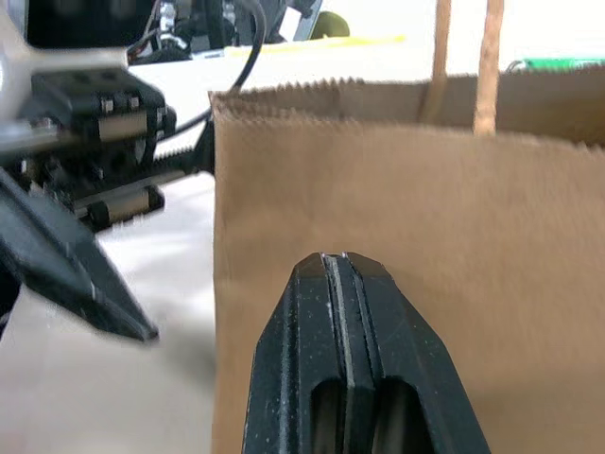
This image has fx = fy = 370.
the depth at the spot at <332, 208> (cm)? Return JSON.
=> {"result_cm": 9.6}
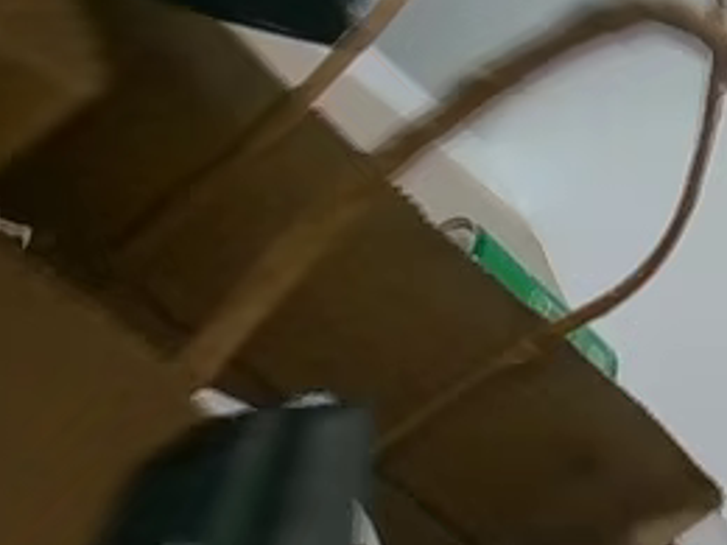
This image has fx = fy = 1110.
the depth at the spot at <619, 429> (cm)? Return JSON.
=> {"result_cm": 30.6}
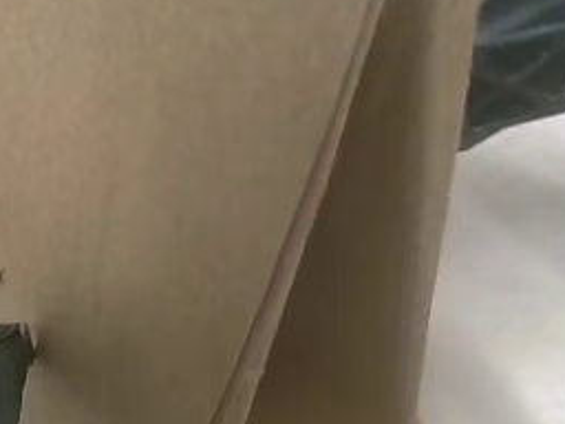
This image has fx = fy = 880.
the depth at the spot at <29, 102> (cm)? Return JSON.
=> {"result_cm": 9.1}
